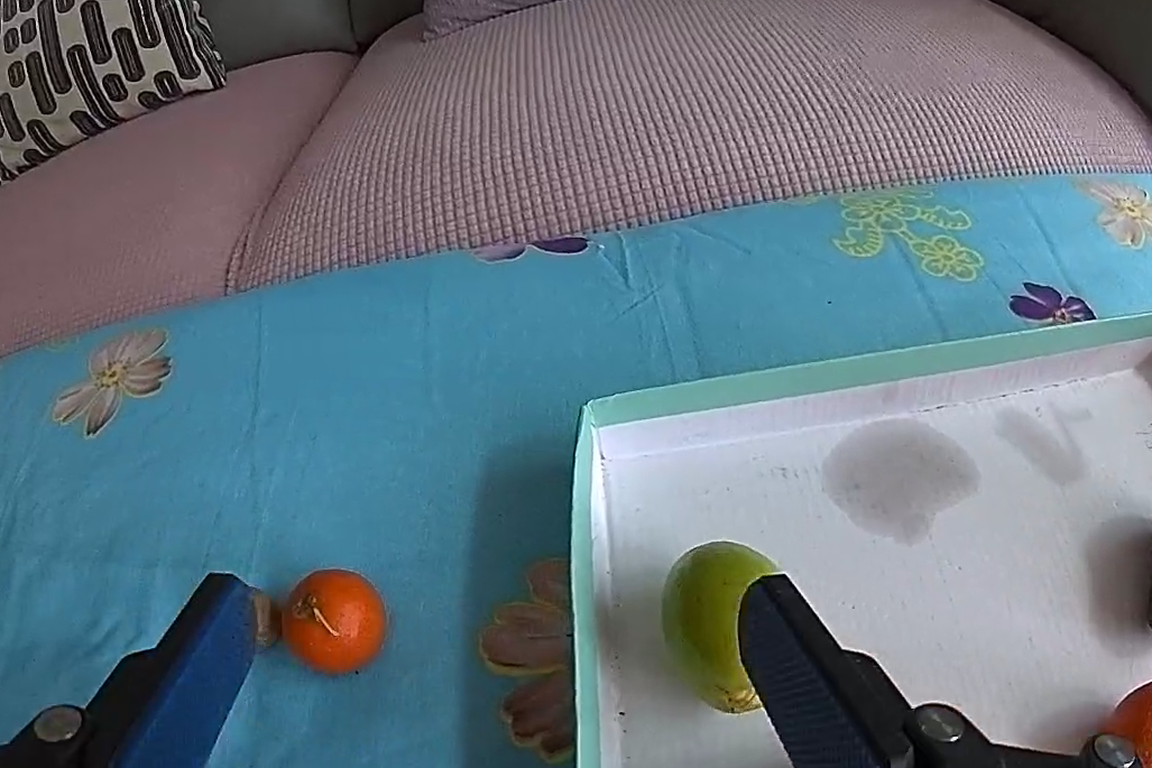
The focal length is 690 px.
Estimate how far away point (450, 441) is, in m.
0.276
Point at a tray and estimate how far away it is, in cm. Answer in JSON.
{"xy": [959, 505], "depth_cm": 19.6}
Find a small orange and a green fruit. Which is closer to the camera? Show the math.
Small orange: at (337, 620), depth ≈ 20.8 cm
Green fruit: at (704, 590), depth ≈ 17.1 cm
Depths: 17.1 < 20.8
Closer: green fruit
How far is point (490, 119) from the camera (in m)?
0.455
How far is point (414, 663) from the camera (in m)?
0.217
